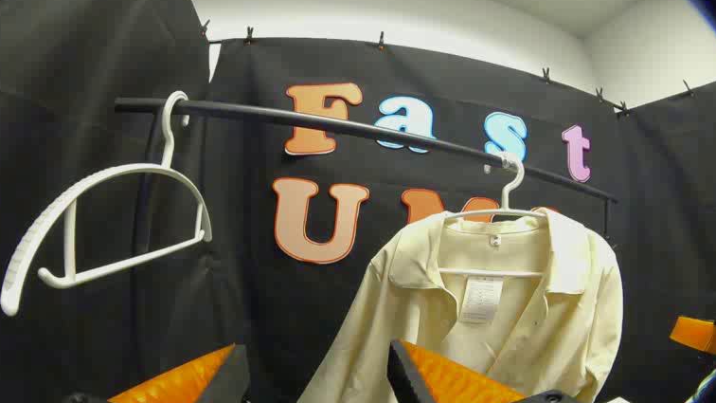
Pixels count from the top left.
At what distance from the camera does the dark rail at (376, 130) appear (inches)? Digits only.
13.8

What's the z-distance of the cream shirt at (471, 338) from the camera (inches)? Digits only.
14.9

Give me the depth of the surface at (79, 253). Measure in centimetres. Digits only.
40.6

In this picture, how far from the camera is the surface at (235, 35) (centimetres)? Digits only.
119.1

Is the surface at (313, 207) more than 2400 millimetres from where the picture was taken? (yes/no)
no

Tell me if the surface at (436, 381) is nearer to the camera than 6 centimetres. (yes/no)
no

